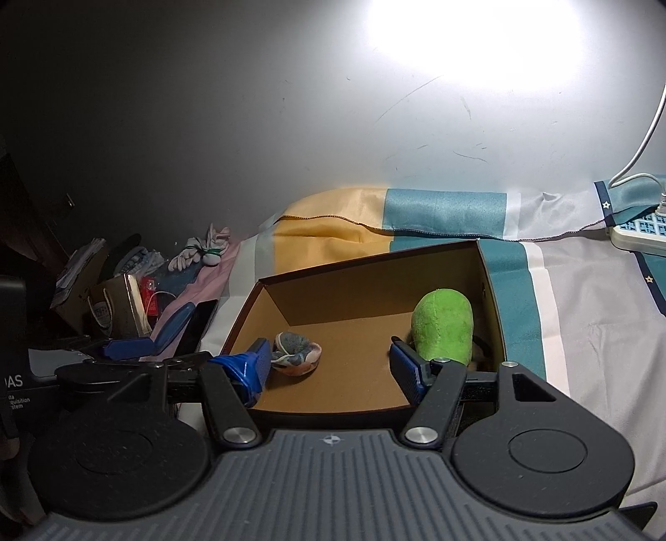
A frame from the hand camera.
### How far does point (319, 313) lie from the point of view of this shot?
I'd say 49.1 centimeters.

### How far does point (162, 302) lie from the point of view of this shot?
I'd say 77.1 centimeters.

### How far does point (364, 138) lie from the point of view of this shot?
I'd say 55.8 centimeters.

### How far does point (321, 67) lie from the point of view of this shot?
I'd say 48.8 centimeters.

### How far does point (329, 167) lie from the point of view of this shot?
I'd say 62.5 centimeters.

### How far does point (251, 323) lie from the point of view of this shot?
I'd say 43.2 centimeters.

